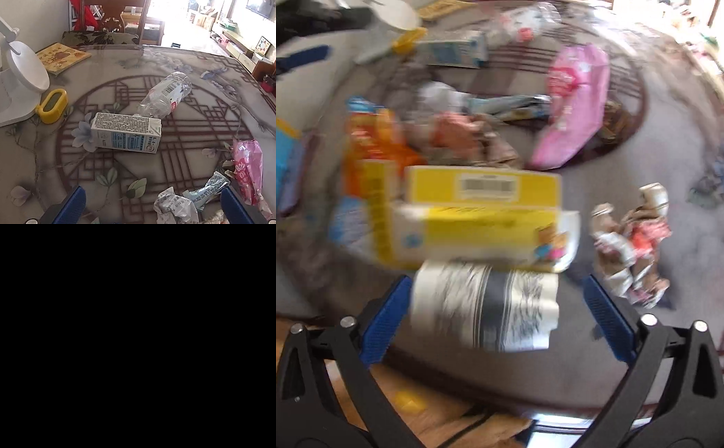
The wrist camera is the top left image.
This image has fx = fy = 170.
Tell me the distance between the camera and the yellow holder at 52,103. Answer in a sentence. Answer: The camera is separated from the yellow holder at 52,103 by 334mm.
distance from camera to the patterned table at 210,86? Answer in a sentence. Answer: The camera's distance to the patterned table at 210,86 comes out to 480mm.
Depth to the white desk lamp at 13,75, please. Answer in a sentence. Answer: Relative to the camera, the white desk lamp at 13,75 sits at a depth of 303mm.
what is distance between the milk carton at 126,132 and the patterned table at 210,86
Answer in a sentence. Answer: distance from the milk carton at 126,132 to the patterned table at 210,86 is roughly 336mm
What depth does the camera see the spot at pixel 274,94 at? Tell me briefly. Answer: The spot at pixel 274,94 is at a depth of 2066mm.
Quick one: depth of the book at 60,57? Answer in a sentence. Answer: The distance between the lens and the book at 60,57 is 532mm.
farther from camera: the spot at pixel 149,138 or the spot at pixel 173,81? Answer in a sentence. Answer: Given the spot at pixel 149,138 and the spot at pixel 173,81, the farther one from the lens is the spot at pixel 173,81.
